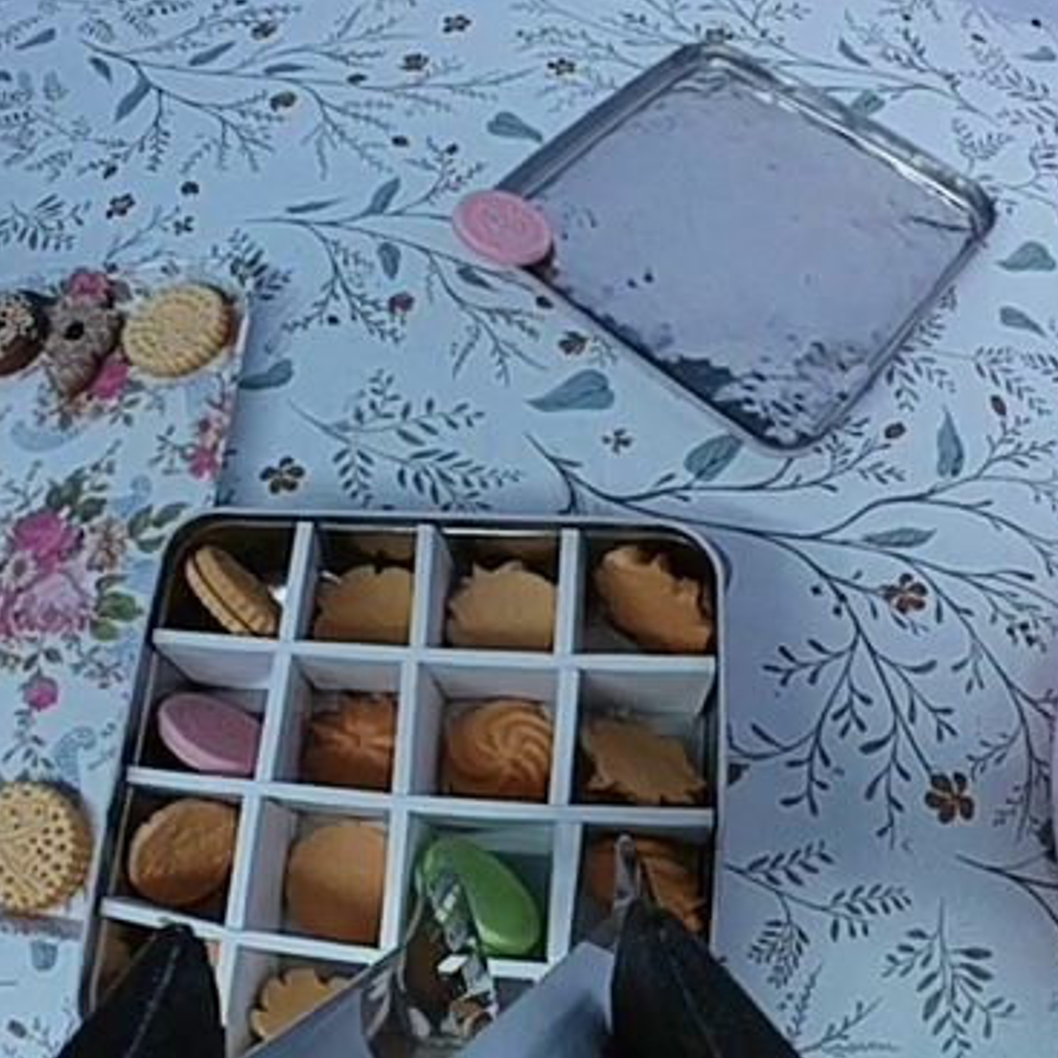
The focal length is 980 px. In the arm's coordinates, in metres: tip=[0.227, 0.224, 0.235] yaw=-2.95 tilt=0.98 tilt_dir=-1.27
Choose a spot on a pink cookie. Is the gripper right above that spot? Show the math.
Pink cookie: at (206, 730)
Where the gripper would land: (530, 966)
Gap right in the image ≈ -0.098 m
Gap up in the image ≈ 0.075 m
Image right, in the arm's axes = (cos(yaw), sin(yaw)) = (cos(-2.95), sin(-2.95)) = (-0.982, -0.190)
Image up, in the arm's axes = (-sin(yaw), cos(yaw)) = (0.190, -0.982)
Move = gap right × image right + gap up × image up = -0.098 × (-0.982, -0.190) + 0.075 × (0.190, -0.982) = (0.110, -0.055) m
Target = tip + move = (0.227, 0.224) + (0.110, -0.055) = (0.337, 0.169) m
Distance to move = √(0.110² + (-0.055)²) = 0.123 m
Lined up (within 0.02 m)? 0.123 ≥ 0.02, so no
